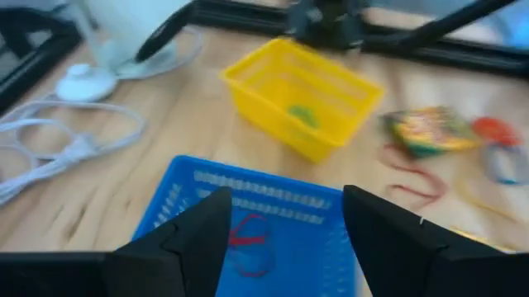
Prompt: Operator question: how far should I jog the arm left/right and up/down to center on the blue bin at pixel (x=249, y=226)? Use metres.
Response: left 0.03 metres / down 0.10 metres

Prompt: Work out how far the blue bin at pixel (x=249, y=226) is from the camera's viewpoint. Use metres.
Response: 0.25 metres

